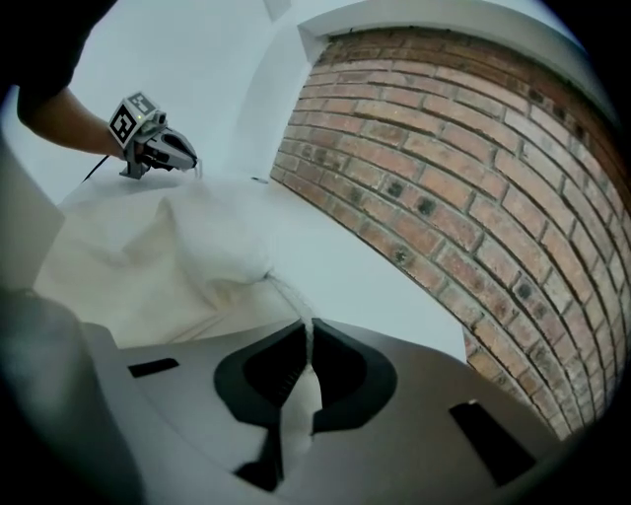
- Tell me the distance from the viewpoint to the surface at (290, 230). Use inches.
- 11.2 inches
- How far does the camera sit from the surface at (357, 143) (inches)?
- 13.4 inches
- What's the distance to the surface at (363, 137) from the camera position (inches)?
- 12.9 inches
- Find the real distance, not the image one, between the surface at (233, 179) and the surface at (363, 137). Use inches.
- 16.5 inches
